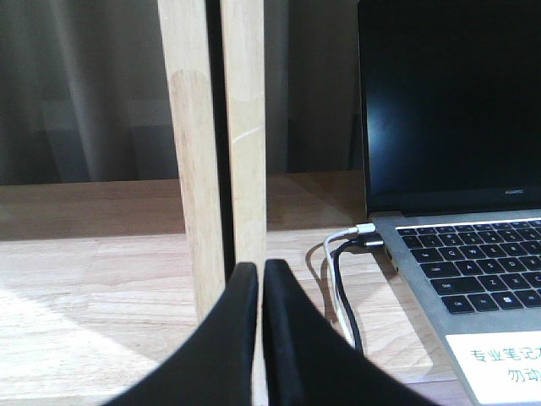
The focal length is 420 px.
depth of the laptop (mm): 414
Vertical direction from the gripper axis to the laptop in wrist view: up
shift to point the jaws at the white label (mm; use signs: + is right and up): [+155, -132]
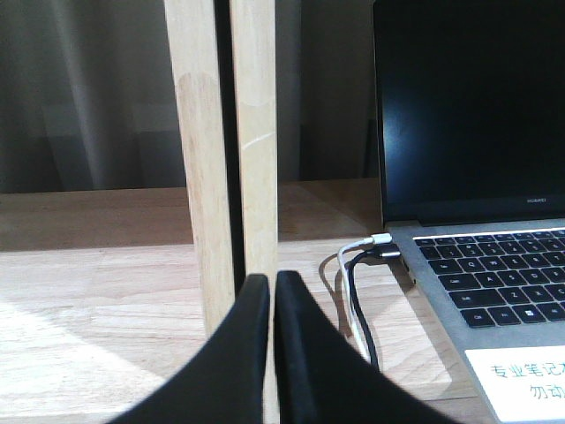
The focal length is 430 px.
depth of the laptop (mm): 415
Vertical direction from the gripper axis to the white label in wrist view: down
shift to point the jaws at the laptop (mm; count right and up as positive): [+194, +28]
